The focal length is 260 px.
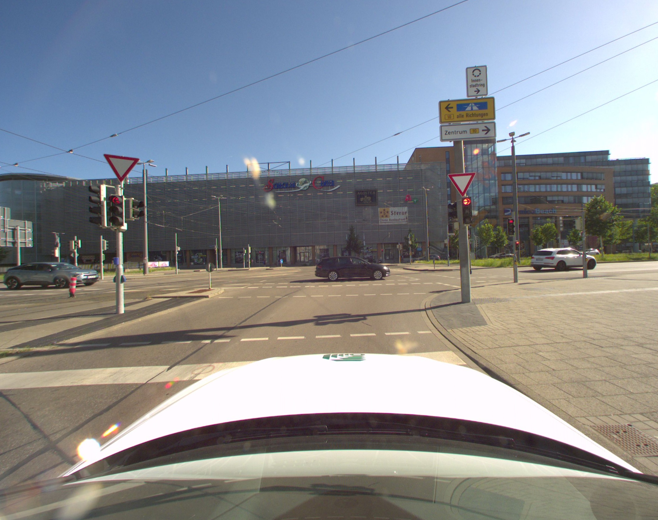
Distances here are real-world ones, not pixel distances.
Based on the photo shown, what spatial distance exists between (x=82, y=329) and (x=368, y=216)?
59236 mm

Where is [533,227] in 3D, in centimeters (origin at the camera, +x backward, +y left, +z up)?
(-6399, -5255, 815)

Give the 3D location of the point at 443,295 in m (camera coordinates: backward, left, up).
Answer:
(-9.47, -4.28, -1.29)

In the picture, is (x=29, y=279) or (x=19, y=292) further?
(x=29, y=279)

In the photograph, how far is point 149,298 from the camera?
9.89 meters

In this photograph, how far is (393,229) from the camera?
61.5 meters

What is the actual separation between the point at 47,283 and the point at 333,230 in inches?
2003

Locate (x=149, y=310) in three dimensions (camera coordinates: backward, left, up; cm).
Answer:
(-769, 512, -143)

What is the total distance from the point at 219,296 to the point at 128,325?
3987 millimetres

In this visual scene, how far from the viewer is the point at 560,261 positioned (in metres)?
17.7

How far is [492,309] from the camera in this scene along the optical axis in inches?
257

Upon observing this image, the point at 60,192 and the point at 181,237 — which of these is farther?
the point at 60,192

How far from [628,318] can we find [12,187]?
110 metres

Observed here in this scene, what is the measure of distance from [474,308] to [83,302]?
1310 cm

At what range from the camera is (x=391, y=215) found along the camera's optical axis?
61.2m

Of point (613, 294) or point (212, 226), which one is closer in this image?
point (613, 294)

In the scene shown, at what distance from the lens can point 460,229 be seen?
5273 cm

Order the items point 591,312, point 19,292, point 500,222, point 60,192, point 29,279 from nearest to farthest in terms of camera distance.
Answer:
point 591,312, point 19,292, point 29,279, point 500,222, point 60,192

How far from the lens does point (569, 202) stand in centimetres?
6433

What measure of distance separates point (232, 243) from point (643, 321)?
68.1m

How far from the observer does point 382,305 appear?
7.91 metres

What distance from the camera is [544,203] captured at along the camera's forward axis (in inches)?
2519

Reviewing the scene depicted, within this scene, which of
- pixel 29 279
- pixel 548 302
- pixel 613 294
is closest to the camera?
pixel 548 302
